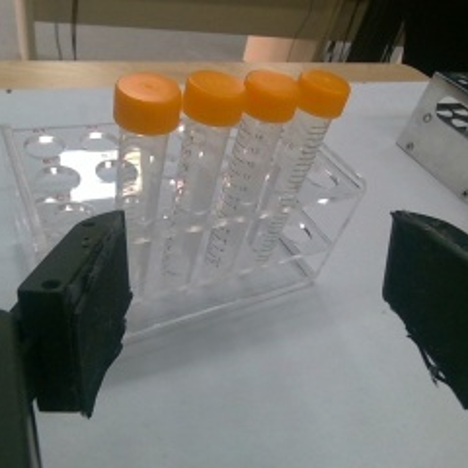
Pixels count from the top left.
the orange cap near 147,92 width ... 0.8 in.
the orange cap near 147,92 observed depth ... 5.0 in.
